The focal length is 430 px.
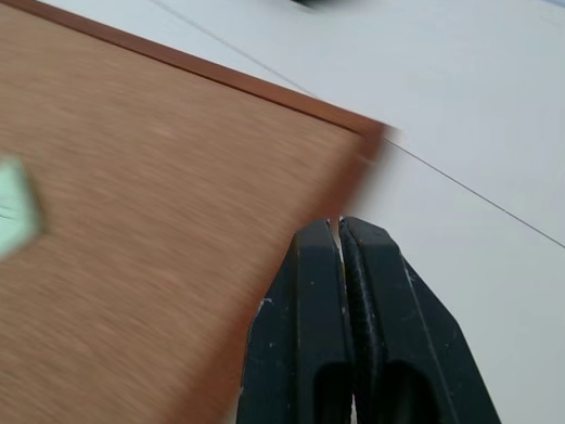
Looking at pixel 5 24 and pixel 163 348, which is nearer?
pixel 163 348

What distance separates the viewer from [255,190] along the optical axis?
0.223 m

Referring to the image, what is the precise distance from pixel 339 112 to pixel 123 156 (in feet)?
0.455

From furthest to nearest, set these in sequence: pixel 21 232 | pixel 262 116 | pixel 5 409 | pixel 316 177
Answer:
pixel 262 116 → pixel 316 177 → pixel 21 232 → pixel 5 409

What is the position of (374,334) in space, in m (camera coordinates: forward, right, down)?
(0.063, 0.014, 0.018)

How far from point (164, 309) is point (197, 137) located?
4.50 inches

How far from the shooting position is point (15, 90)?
26.5 centimetres

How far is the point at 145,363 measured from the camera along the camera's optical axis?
6.13 inches

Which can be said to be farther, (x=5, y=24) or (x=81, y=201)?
(x=5, y=24)

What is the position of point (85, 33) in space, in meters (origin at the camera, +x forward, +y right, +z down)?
(0.326, -0.154, -0.140)

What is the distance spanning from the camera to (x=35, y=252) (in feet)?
0.604

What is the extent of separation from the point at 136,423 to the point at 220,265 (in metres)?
0.068

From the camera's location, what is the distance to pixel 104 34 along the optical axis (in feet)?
1.071

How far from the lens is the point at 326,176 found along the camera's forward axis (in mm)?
235

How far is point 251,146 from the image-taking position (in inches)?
9.77

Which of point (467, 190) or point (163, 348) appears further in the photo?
point (467, 190)

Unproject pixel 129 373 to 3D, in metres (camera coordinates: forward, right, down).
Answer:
(0.153, -0.054, 0.057)

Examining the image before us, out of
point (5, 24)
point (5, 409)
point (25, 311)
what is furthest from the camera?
point (5, 24)

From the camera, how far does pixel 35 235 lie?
0.190 meters

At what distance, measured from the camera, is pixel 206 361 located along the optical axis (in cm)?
15.8

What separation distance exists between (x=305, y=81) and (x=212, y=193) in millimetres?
150

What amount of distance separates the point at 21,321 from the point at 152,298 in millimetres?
48
